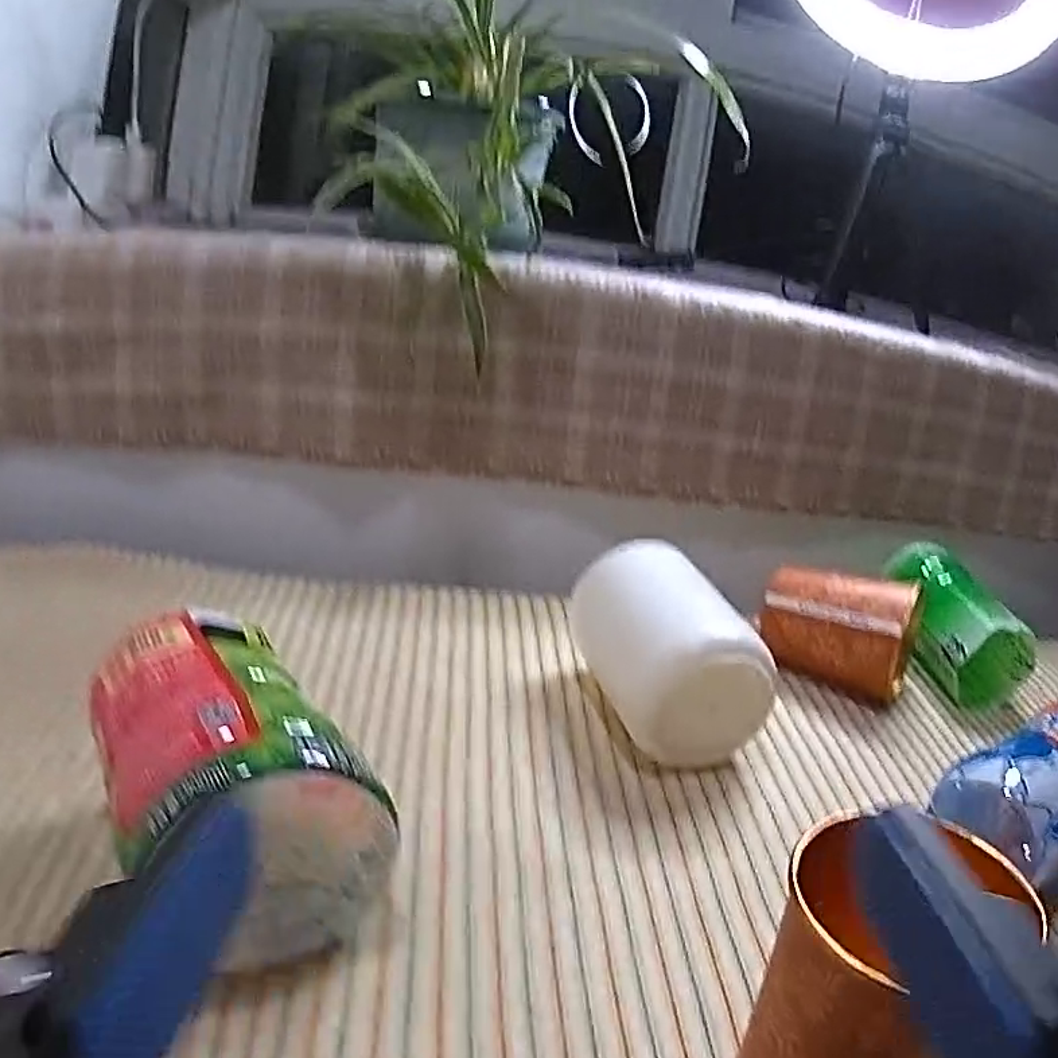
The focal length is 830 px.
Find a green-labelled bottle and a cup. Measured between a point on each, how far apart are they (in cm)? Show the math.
Green-labelled bottle: pixel (973, 645), depth ≈ 43.3 cm
Cup: pixel (831, 626), depth ≈ 43.3 cm
Gap in the image plane ≈ 9.2 cm
Depth gap = 43.3 - 43.3 = 0.0 cm
Distance = √(gap in the image plane² + depth gap²) = √(9.2² + 0.0²) = 9.2 cm
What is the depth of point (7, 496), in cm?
48.2
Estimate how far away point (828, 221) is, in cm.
122.4
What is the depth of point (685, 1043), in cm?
22.5
